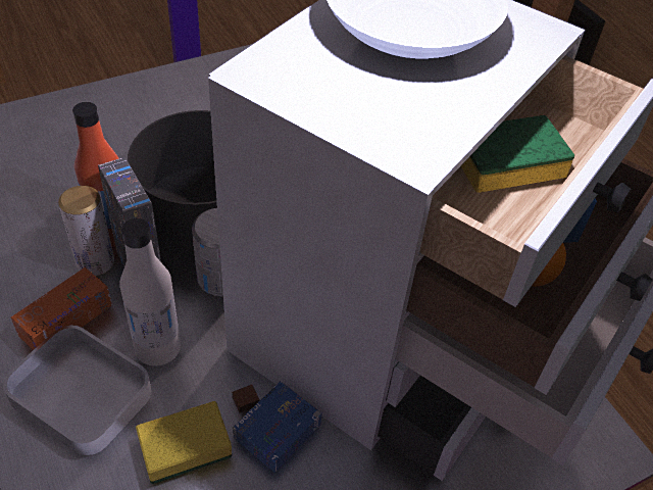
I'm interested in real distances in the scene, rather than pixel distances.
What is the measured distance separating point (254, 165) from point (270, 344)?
28.1 cm

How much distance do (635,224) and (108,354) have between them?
64.9 centimetres

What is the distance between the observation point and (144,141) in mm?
1136

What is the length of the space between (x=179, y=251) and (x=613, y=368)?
2.065 ft

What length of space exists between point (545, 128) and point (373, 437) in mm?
409

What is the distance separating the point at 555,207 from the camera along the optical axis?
2.040 ft

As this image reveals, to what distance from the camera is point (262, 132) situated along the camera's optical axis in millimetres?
688

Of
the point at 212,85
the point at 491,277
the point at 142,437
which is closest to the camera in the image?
the point at 491,277

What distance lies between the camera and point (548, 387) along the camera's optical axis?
0.680 meters

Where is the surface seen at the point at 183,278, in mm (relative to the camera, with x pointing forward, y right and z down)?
(1093, -204, 47)

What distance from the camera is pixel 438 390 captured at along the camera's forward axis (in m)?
0.982

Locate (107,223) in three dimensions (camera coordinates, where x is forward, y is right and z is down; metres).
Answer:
(1.085, -0.310, -0.031)

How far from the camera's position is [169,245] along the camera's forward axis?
3.641ft

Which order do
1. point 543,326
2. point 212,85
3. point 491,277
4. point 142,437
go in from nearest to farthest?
point 491,277, point 212,85, point 543,326, point 142,437

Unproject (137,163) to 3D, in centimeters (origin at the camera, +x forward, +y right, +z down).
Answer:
(113.1, -27.9, -12.0)

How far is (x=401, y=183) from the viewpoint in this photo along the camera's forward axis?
61.7 cm

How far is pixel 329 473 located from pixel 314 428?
57mm

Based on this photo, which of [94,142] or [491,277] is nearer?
[491,277]

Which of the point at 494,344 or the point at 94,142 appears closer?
the point at 494,344

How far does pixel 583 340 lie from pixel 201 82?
854 millimetres

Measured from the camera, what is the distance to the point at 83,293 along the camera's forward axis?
3.317 feet

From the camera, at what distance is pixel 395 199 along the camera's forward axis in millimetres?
633
